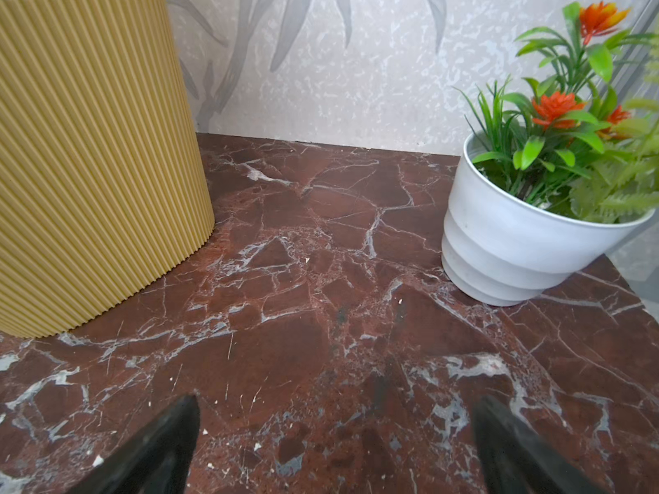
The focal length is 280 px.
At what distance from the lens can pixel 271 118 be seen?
0.467 metres

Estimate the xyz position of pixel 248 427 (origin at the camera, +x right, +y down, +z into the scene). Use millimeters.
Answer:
(-56, 117, 192)

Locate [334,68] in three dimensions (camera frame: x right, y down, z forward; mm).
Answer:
(7, -247, 414)

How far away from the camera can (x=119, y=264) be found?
230 mm

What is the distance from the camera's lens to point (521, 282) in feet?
0.727

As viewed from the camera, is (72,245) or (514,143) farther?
(514,143)

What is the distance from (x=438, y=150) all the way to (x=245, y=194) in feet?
1.077

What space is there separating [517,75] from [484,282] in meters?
0.320

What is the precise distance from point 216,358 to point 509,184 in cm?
27.3

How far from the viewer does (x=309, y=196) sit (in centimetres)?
36.6

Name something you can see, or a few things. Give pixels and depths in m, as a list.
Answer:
- white plant pot (502,239): 0.202 m

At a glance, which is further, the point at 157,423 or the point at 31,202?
the point at 31,202

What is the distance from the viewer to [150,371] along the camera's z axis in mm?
212

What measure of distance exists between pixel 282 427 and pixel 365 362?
7.6cm

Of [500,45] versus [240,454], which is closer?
[240,454]

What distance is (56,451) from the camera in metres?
0.177

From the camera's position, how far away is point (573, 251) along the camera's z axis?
7.35 inches

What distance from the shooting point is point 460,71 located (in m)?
0.395
